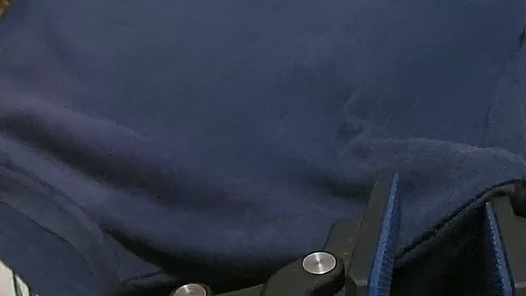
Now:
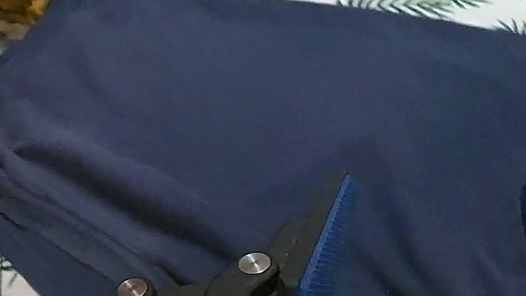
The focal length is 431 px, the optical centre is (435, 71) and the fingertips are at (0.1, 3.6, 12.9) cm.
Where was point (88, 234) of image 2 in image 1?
[47, 197]
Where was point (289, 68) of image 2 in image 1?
[249, 7]
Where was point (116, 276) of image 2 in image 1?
[71, 237]
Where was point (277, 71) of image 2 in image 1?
[238, 12]
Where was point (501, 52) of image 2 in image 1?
out of view
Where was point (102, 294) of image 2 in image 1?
[62, 258]
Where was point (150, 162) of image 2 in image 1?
[111, 118]
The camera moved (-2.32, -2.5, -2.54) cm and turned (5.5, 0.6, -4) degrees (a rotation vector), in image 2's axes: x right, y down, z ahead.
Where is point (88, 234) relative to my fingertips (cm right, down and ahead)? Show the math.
Same point in image 1: (47, 197)
Lens distortion: too large to triangulate
Depth ~ 17.5 cm
Right of the camera ~ -20.1 cm
Down from the camera ~ 9.5 cm
From the fingertips = (right, down, depth) - fingertips = (-20.1, 9.5, 17.5) - (0.1, 3.6, 12.9) = (-20.2, 5.9, 4.6) cm
Between the fingers? no
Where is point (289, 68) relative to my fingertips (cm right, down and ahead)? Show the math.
Same point in image 1: (249, 7)
Lens distortion: too large to triangulate
Depth ~ 31.8 cm
Right of the camera ~ -11.3 cm
Down from the camera ~ -0.2 cm
From the fingertips = (right, down, depth) - fingertips = (-11.3, -0.2, 31.8) - (0.1, 3.6, 12.9) = (-11.4, -3.8, 18.9) cm
Between the fingers? no
